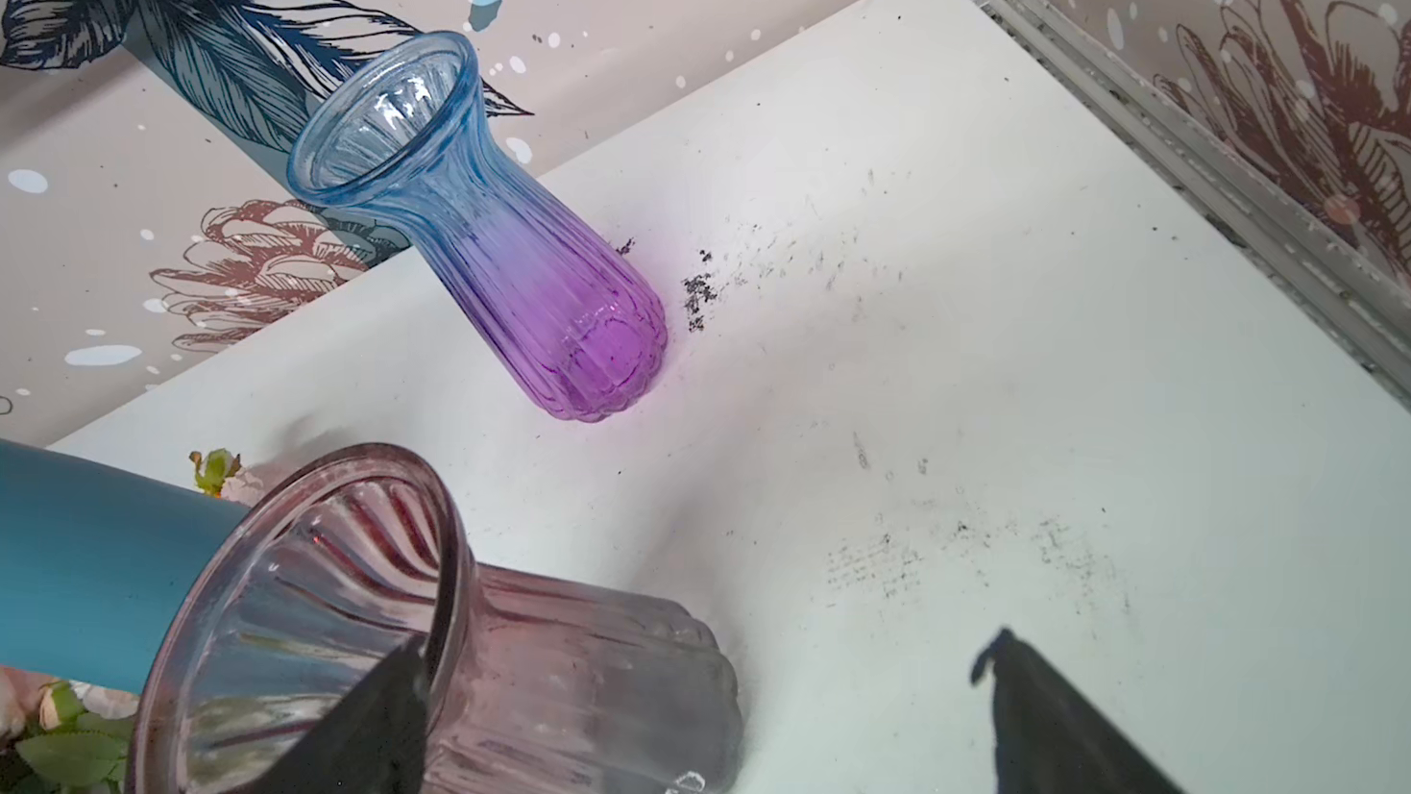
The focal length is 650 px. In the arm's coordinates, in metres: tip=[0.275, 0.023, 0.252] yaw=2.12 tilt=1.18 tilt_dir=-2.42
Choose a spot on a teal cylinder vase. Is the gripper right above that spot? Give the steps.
Teal cylinder vase: at (33, 559)
Going straight down, the gripper lands at: (933, 788)
Error right in the picture: about -0.315 m
Error up in the picture: about 0.071 m
Picture right, in the arm's axes = (cos(yaw), sin(yaw)) = (cos(2.12), sin(2.12)) = (-0.522, 0.853)
Picture up, in the arm's axes = (-sin(yaw), cos(yaw)) = (-0.853, -0.522)
Move = error right * picture right + error up * picture up = -0.315 * (-0.522, 0.853) + 0.071 * (-0.853, -0.522) = (0.104, -0.306) m
Goal = tip + move = (0.275, 0.023) + (0.104, -0.306) = (0.379, -0.283) m
Length of the move = sqrt(0.104^2 + (-0.306)^2) = 0.323 m
Lined up (within 0.02 m)? 0.323 >= 0.02, so no
